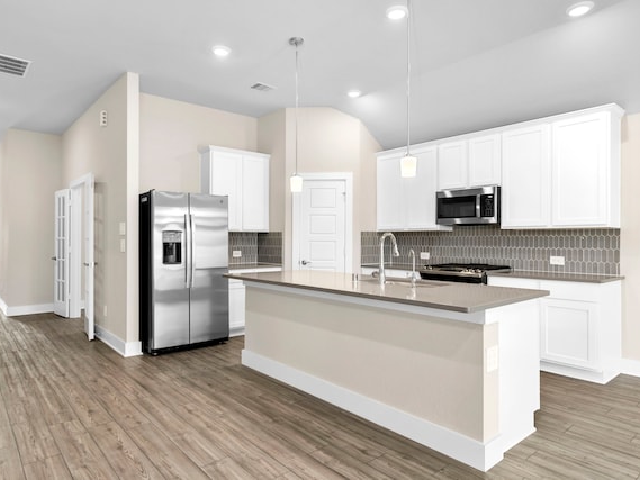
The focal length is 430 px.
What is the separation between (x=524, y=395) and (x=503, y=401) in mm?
287

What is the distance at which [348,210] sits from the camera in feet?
18.3

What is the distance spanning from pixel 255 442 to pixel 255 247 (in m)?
3.69

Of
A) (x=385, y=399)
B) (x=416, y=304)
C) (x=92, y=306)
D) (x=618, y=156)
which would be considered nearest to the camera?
(x=416, y=304)

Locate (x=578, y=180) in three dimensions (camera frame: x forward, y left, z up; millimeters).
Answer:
(4010, -2387, 550)

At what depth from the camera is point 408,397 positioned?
272 cm

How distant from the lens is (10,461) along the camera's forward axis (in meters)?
2.41

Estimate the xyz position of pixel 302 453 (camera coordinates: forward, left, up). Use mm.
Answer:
(2499, 105, -1241)

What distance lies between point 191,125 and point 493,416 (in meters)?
4.75

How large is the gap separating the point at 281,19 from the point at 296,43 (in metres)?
0.42

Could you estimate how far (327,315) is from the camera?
329 centimetres

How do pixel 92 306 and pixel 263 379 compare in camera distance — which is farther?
pixel 92 306

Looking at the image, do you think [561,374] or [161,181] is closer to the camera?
[561,374]

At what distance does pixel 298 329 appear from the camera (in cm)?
356

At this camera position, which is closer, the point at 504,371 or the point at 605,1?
the point at 504,371

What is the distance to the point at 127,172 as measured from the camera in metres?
4.50

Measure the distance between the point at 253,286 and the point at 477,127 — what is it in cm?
313

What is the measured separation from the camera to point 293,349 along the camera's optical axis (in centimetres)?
361

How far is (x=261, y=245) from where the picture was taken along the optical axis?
239 inches

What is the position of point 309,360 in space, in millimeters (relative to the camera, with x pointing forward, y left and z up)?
(3444, 82, -963)

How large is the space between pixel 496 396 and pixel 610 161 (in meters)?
2.64

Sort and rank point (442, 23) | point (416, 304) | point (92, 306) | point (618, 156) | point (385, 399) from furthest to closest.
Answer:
point (92, 306) > point (618, 156) > point (442, 23) > point (385, 399) > point (416, 304)

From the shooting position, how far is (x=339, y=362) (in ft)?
10.5
